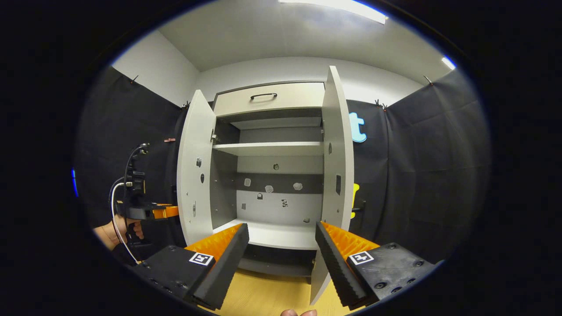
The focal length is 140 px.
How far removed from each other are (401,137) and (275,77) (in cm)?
155.3

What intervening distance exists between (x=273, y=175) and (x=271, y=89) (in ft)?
1.740

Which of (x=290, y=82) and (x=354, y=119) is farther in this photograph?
(x=354, y=119)

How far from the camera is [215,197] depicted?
1.998 feet

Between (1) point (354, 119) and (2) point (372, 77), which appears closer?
(1) point (354, 119)

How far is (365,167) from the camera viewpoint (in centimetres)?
92.3

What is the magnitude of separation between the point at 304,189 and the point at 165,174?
111.1 cm

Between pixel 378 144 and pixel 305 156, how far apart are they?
2.181ft

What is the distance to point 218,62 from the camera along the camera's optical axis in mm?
1495

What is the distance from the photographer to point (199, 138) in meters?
0.455

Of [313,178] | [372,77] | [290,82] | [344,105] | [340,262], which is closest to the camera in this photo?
[340,262]

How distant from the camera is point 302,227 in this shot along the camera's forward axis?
0.702 m

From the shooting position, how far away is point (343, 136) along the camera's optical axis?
22.4 cm

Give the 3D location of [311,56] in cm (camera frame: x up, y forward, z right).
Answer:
(179.1, 152.0, 43.7)

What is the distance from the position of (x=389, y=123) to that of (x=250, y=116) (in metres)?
1.141

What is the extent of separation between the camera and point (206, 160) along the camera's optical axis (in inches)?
20.72

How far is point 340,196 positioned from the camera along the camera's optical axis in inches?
9.20

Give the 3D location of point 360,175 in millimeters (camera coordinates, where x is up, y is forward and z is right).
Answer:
(-119, 919, 576)

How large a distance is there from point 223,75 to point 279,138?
1664 mm

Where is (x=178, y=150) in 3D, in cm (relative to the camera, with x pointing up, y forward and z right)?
(11.1, 98.7, -90.9)

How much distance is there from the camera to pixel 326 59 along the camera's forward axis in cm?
148.7

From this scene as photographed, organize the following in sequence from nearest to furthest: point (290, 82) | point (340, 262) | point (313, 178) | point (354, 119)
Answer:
point (340, 262) → point (290, 82) → point (313, 178) → point (354, 119)

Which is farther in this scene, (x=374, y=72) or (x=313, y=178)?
(x=374, y=72)
